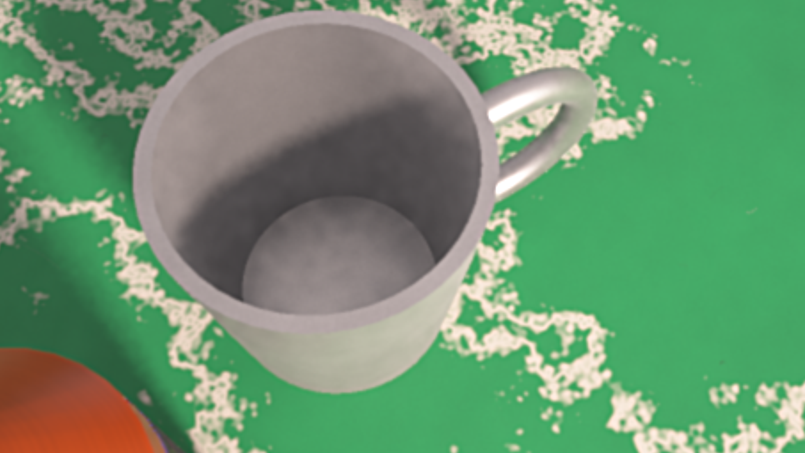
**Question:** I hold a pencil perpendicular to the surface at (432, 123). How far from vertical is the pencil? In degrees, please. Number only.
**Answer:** 84

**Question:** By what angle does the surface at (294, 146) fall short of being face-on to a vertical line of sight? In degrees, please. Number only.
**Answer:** 84

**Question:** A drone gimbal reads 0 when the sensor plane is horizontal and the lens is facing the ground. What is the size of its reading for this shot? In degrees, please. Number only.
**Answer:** 24

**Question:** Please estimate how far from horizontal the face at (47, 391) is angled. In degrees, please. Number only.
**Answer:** 57

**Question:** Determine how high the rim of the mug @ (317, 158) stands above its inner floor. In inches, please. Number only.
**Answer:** 3.2

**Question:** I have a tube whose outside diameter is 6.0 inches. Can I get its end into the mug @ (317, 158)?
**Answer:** no

